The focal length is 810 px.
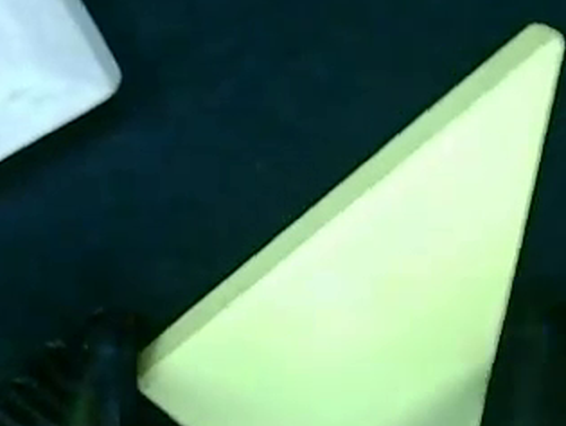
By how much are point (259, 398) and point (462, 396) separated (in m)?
0.032

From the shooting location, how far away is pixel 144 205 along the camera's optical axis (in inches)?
4.38

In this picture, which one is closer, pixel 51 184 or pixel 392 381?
pixel 51 184

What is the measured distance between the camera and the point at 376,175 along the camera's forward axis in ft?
0.373

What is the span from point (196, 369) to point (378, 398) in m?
0.029

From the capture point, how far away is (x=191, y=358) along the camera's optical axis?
0.399ft

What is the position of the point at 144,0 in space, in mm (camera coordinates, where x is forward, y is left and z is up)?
(100, 17, 26)

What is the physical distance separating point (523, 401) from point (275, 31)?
0.179 feet

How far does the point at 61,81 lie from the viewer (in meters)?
0.101

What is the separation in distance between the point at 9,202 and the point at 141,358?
0.104 ft

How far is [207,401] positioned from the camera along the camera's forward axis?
4.94 inches

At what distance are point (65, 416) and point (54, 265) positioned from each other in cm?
2.3

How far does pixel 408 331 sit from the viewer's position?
125mm

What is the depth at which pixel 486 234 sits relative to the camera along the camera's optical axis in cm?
12.0

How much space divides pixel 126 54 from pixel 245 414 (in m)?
0.059

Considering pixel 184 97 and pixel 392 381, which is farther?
pixel 392 381

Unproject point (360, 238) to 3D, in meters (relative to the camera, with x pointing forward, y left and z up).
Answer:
(0.117, -0.011, -0.004)

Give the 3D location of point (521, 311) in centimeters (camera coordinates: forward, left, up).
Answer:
(12.6, -3.6, -1.5)

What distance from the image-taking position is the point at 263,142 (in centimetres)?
11.0

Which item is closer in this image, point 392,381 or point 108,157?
point 108,157

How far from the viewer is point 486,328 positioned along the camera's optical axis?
127 millimetres
